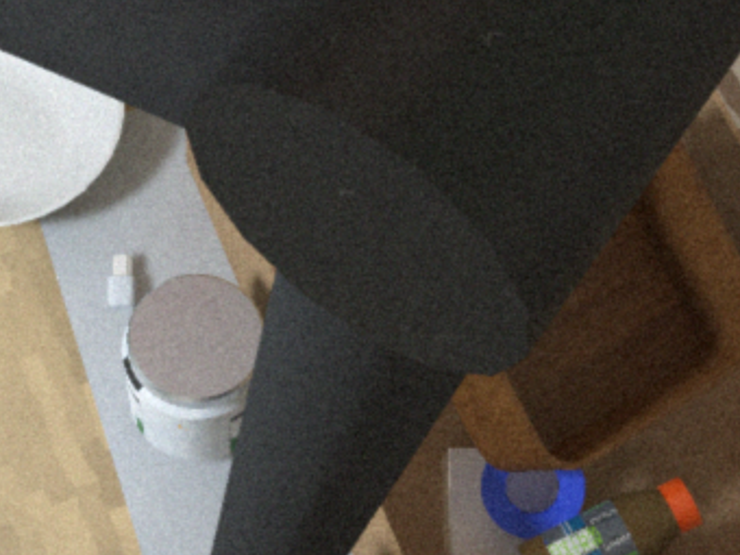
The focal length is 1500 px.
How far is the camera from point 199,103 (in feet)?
0.738

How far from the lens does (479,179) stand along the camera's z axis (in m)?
0.204

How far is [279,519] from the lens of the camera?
435 millimetres

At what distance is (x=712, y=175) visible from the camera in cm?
95.9

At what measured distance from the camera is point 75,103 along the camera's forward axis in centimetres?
100.9
